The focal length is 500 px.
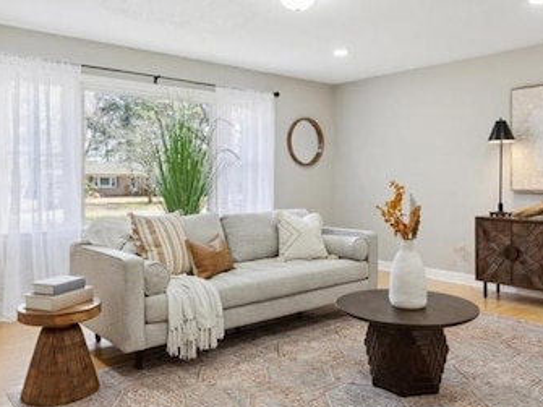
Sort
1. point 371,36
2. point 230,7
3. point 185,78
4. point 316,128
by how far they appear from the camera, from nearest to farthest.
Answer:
point 230,7 < point 371,36 < point 185,78 < point 316,128

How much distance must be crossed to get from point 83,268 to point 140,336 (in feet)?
2.40

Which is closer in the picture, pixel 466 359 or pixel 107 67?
pixel 466 359

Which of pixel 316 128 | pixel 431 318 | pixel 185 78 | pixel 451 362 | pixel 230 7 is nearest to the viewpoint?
pixel 431 318

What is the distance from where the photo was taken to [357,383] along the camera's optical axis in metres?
2.71

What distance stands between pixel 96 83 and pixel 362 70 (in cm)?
292

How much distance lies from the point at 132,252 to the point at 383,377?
1776 mm

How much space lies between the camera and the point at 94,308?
2.62m

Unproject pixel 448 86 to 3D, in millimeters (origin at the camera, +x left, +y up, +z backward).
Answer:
(-1910, 1265, -5311)

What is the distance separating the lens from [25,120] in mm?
4113

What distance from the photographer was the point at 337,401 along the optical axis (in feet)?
8.22

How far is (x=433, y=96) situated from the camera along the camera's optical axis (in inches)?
215

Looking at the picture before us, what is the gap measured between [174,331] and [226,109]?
120 inches

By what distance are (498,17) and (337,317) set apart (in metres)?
2.67

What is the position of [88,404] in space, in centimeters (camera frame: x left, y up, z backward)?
(90, -98, -249)

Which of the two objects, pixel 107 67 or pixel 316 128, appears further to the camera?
pixel 316 128

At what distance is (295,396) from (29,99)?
3.22 metres

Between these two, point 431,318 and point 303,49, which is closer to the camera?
point 431,318

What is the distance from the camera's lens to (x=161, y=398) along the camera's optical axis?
8.38 ft

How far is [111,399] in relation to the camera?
2.54m

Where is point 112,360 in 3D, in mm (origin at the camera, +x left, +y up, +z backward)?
(969, -957, -3090)

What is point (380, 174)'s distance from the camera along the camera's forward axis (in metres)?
6.03

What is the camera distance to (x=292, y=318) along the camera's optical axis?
3.98 metres
